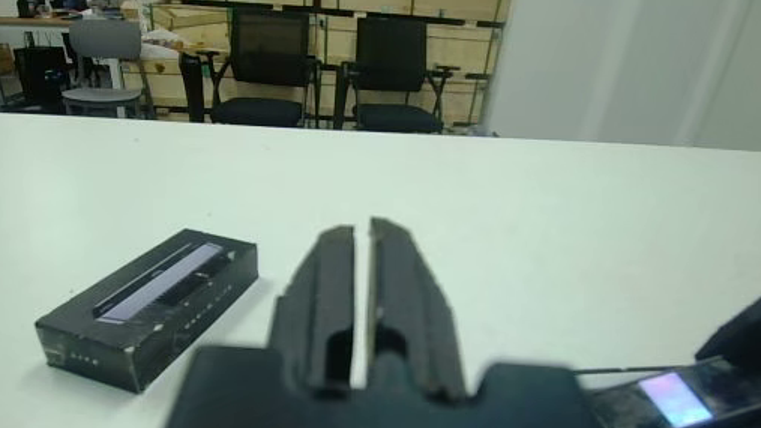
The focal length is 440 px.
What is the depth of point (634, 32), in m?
1.893
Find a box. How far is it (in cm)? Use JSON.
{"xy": [122, 329], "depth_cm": 19.9}
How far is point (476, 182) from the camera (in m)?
0.481
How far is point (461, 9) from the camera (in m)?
2.029
